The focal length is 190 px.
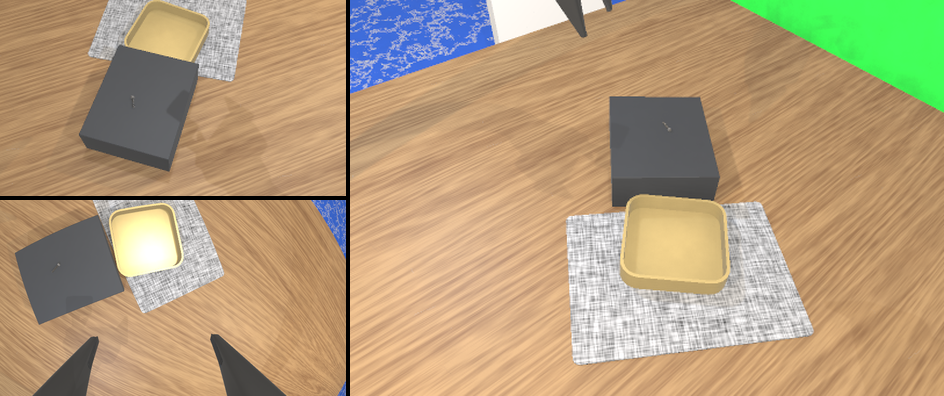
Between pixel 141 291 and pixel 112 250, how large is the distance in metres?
0.102

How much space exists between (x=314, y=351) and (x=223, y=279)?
50.6 centimetres

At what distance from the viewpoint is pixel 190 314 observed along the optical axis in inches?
16.11

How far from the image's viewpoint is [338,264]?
55.3 cm

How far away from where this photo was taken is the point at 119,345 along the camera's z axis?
37.8cm

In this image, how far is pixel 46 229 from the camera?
12.20 inches

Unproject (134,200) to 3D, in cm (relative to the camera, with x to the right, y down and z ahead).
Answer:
(-7.6, -20.0, 34.8)

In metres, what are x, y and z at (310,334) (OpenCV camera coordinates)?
(0.483, 0.128, 0.536)

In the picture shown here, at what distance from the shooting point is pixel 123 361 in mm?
385

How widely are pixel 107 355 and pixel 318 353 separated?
0.750 metres

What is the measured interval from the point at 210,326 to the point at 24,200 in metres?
0.514

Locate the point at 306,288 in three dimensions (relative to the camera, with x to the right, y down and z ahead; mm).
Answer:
(428, -28, 502)

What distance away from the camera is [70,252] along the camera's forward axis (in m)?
0.279

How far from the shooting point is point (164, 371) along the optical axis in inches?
16.20

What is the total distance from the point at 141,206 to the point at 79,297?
202 millimetres

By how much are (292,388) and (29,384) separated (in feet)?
2.727

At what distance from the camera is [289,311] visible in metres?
0.490

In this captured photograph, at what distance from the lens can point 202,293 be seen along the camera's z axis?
0.410 m
